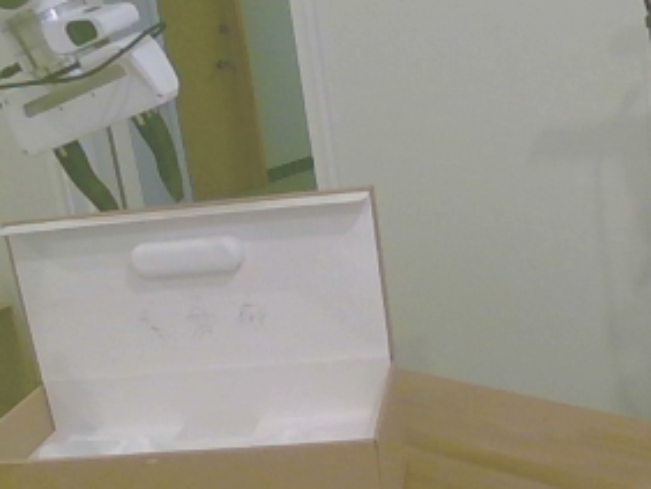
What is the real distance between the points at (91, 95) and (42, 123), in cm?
7.4
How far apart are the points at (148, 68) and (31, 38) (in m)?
0.116
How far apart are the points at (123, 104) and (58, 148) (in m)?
0.110
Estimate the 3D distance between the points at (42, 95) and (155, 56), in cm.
13.8
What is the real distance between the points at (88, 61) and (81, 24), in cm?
3.8
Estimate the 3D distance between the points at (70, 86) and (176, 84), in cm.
11.1
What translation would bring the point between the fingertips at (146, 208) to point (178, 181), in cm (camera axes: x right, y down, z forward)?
3.9, -2.8, -2.2
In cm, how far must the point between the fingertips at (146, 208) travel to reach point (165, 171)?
6.3
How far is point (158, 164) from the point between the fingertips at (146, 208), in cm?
6.5
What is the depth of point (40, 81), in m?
0.918
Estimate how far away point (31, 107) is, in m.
0.940
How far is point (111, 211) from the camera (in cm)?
97.6
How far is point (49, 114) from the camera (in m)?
0.932
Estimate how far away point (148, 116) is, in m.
0.903
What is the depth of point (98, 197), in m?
0.966
